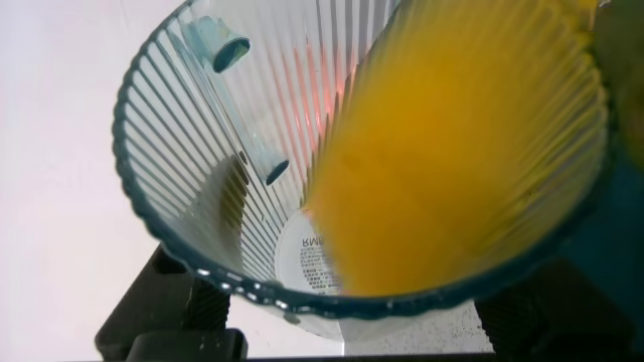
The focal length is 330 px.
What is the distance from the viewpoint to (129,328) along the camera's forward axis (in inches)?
2.64

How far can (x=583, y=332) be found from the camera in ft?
0.205

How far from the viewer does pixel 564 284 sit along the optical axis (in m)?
0.071

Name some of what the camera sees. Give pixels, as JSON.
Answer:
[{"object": "cup", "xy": [222, 151]}, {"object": "liquid", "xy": [463, 151]}]

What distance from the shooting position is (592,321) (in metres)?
0.064

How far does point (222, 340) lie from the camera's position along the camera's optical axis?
6.5 centimetres

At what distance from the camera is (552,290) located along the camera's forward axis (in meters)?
0.070

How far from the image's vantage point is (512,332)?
0.250 feet

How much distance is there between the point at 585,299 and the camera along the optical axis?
0.221ft

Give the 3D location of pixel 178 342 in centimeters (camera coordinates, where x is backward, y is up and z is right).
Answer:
(-6.4, -3.2, -2.7)

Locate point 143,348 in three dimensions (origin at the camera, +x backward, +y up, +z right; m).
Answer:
(-0.064, -0.034, -0.034)
